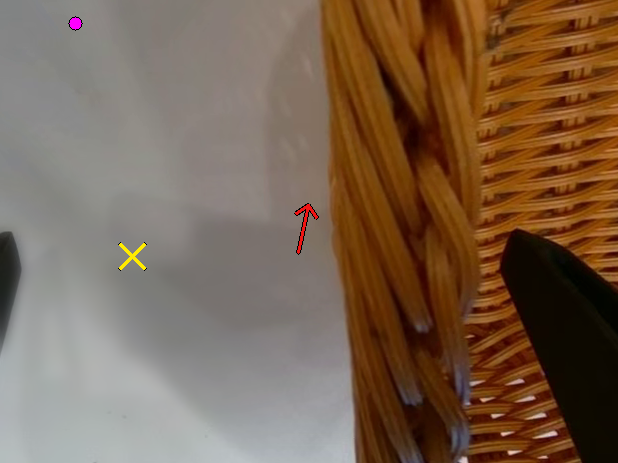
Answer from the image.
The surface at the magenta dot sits 130mm from the camera.
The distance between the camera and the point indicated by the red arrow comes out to 169mm.
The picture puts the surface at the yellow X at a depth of 157mm.
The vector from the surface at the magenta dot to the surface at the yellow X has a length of 56mm.
